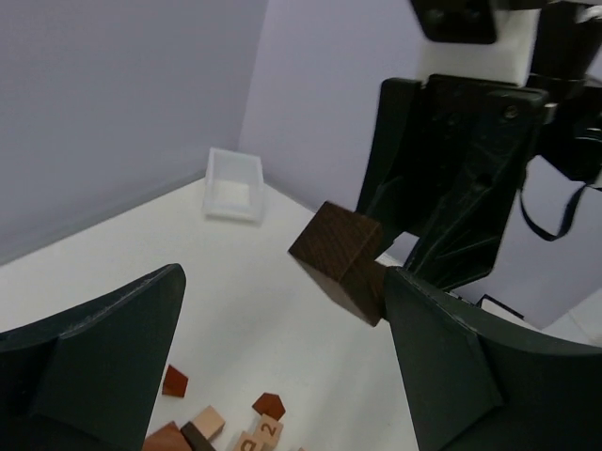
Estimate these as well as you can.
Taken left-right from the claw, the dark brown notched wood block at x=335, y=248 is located 21 millimetres to the right.
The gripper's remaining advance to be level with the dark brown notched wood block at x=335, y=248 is 9 millimetres.
